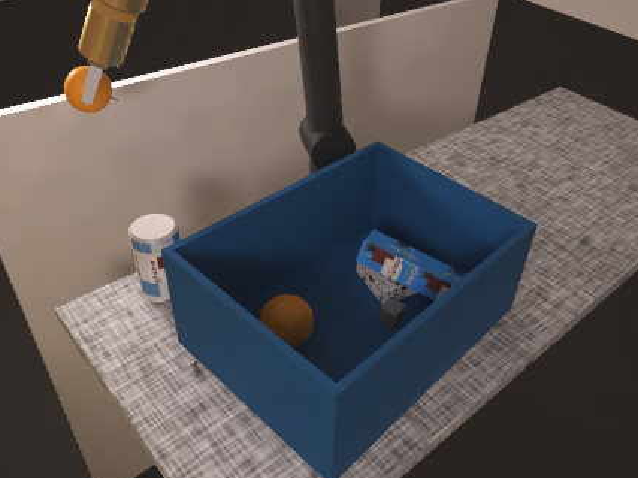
Compared with the spot at pixel (265, 48), is the box at pixel (407, 265) closer to the camera?
A. Yes B. No
A.
How much is the distance from the spot at pixel (350, 108) to the can at pixel (148, 253)?
A. 77.6 cm B. 41.2 cm
A.
Estimate how far from the lens the block at pixel (392, 312) is.
A. 175.1 cm B. 42.4 cm C. 86.1 cm
C.
Out of the spot at pixel (245, 184) and the can at pixel (148, 253), which one is the farther away?
A. the spot at pixel (245, 184) B. the can at pixel (148, 253)
A.
How far back from the lens is the spot at pixel (203, 211)?
A. 14.0 cm B. 63.5 cm C. 134.9 cm D. 29.9 cm
C.
closest to cam between the spot at pixel (350, 108) and the spot at pixel (456, 308)?
A. the spot at pixel (456, 308) B. the spot at pixel (350, 108)
A.
